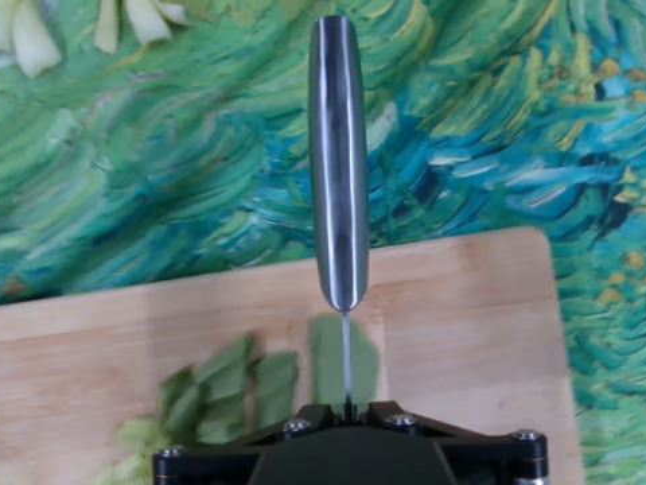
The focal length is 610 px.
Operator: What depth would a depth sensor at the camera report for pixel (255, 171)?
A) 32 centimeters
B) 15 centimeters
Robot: A
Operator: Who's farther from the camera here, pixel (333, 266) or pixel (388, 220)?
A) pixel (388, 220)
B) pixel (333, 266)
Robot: A
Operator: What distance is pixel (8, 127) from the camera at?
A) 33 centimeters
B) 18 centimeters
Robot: A
